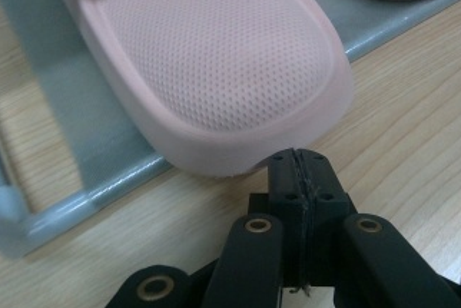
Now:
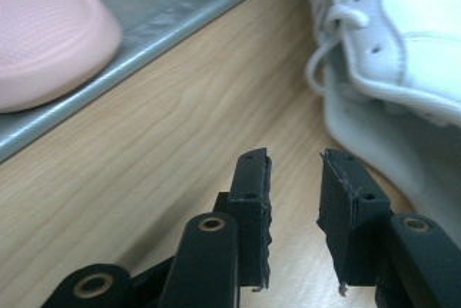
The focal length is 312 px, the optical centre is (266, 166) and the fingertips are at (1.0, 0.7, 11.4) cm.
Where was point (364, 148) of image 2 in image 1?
out of view
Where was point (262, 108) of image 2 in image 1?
out of view
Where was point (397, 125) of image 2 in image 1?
out of view
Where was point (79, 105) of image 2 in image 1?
[442, 6]
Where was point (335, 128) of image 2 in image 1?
out of view
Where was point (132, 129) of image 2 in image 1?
out of view
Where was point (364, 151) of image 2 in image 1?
out of view
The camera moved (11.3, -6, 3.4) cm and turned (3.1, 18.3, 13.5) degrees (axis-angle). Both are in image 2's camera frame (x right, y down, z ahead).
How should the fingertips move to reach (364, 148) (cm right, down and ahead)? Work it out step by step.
Same point in image 1: out of view, so can't triangulate
Depth by eye: about 17.0 cm
Right of the camera = (x - centre x) * depth / focal length = (364 - 266) * 17.0 / 312 = 5.3 cm
Down from the camera = (y - centre y) * depth / focal length = (148 - 166) * 17.0 / 312 = -1.0 cm
Offset = (right, down, depth) - fingertips = (5.3, -1.0, 17.0) - (1.0, 0.7, 11.4) = (4.3, -1.7, 5.6) cm
Between the fingers? no
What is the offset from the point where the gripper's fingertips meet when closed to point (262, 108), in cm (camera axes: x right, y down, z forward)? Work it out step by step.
Same point in image 1: out of view, so can't triangulate
Depth by eye: about 18.6 cm
Right of the camera = (x - centre x) * depth / focal length = (262 - 266) * 18.6 / 312 = -0.2 cm
Down from the camera = (y - centre y) * depth / focal length = (108 - 166) * 18.6 / 312 = -3.5 cm
Offset = (right, down, depth) - fingertips = (-0.2, -3.5, 18.6) - (1.0, 0.7, 11.4) = (-1.2, -4.2, 7.2) cm
Between the fingers? no
